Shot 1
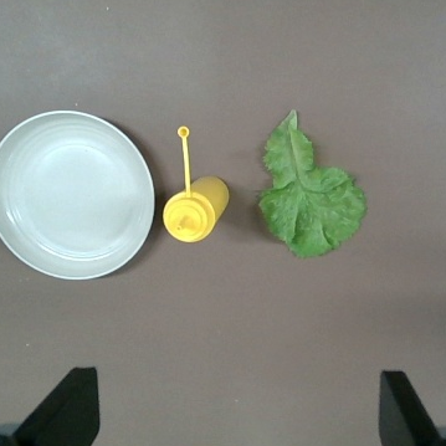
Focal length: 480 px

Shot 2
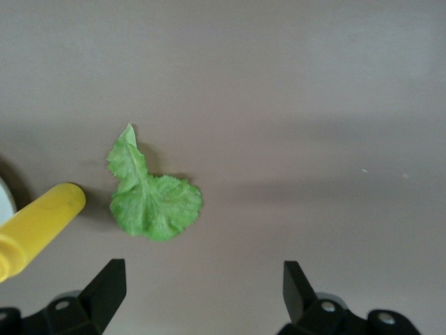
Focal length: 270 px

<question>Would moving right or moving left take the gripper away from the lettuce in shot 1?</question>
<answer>left</answer>
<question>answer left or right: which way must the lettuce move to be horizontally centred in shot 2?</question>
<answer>right</answer>
